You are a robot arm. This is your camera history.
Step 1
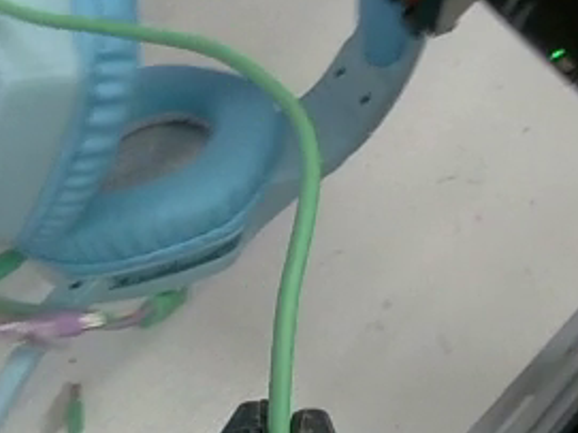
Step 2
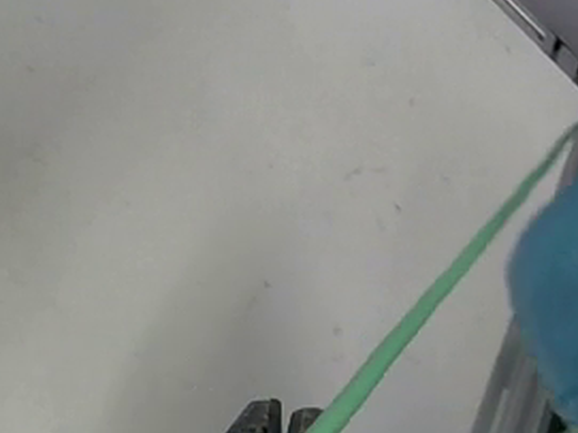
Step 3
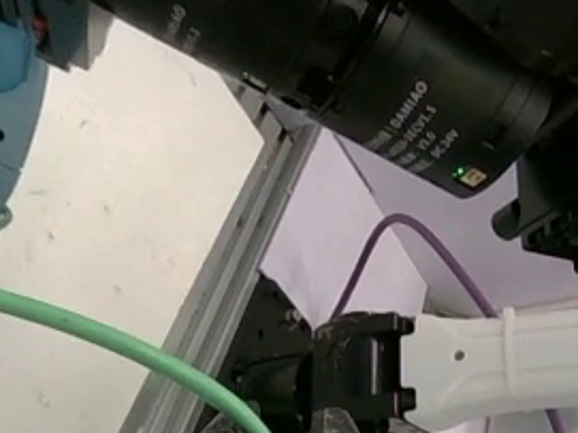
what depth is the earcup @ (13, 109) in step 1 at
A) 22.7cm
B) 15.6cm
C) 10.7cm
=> A
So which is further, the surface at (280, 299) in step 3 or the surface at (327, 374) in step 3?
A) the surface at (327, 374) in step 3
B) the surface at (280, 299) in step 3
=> B
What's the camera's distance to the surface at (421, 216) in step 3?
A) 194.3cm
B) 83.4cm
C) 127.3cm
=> B
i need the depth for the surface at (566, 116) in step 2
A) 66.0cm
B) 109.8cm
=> A
